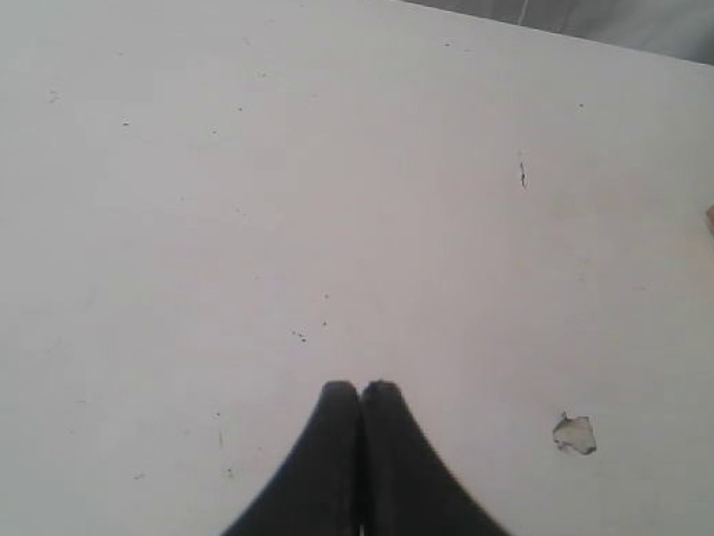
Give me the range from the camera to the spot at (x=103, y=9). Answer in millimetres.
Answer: Approximately 573 millimetres.
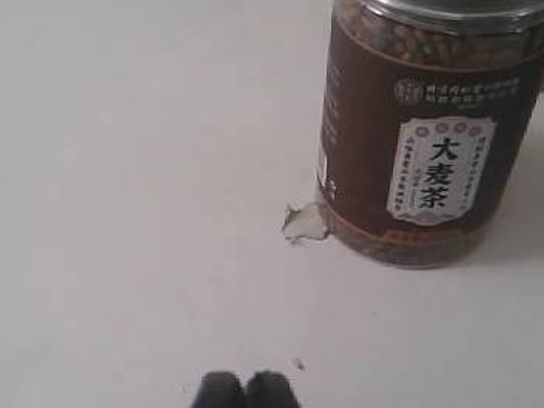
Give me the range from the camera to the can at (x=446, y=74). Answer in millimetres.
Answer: Approximately 234 millimetres.
